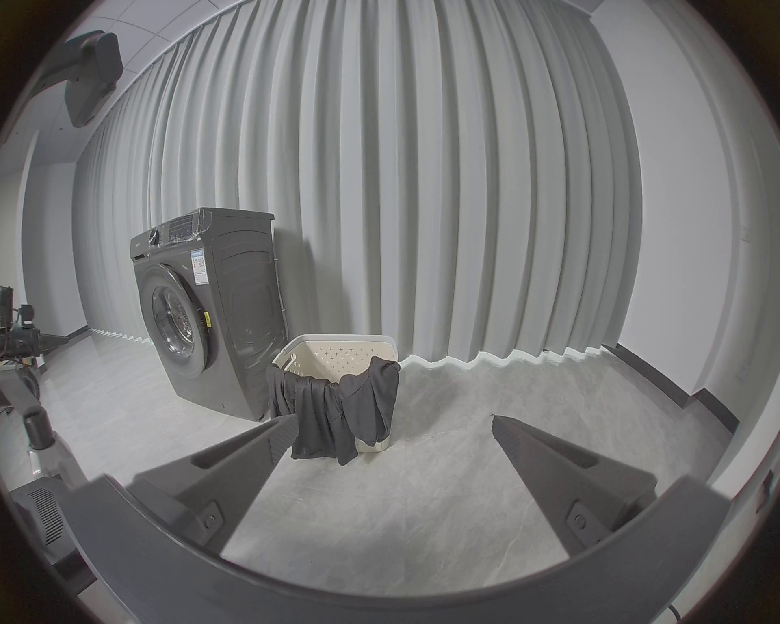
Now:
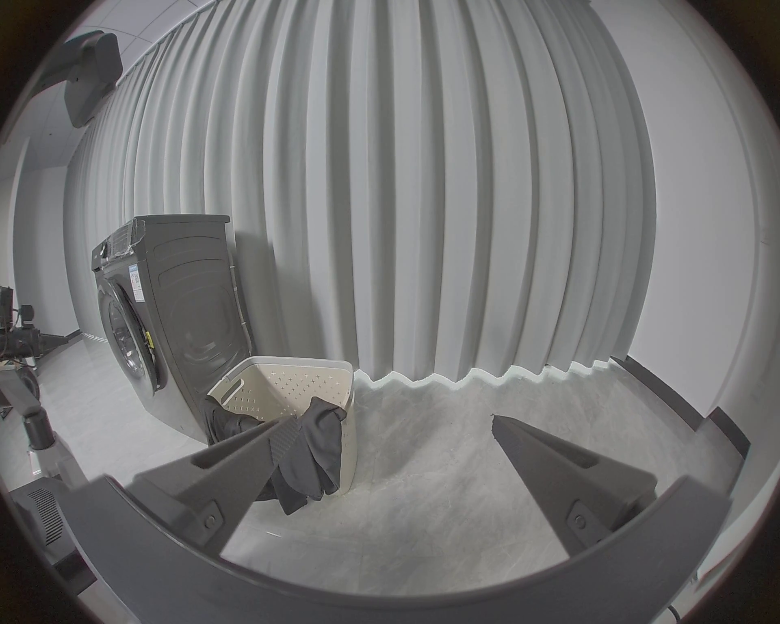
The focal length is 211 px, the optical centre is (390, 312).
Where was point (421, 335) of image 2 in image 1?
[438, 321]
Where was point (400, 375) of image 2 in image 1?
[418, 358]
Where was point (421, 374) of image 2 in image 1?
[437, 356]
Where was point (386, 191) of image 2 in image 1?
[411, 199]
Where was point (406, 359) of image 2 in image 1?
[425, 343]
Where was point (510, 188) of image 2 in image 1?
[513, 198]
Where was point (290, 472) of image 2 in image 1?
[354, 418]
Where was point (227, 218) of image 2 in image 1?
[272, 216]
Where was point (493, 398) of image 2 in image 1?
[500, 376]
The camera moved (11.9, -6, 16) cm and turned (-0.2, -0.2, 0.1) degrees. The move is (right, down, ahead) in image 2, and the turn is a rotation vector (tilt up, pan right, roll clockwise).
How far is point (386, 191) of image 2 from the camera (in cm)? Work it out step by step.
Same point in image 1: (411, 199)
Lens distortion: too large to triangulate
Depth ≈ 77.2 cm
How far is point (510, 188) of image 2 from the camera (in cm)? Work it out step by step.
Same point in image 1: (513, 198)
Lens distortion: too large to triangulate
Depth ≈ 72.6 cm
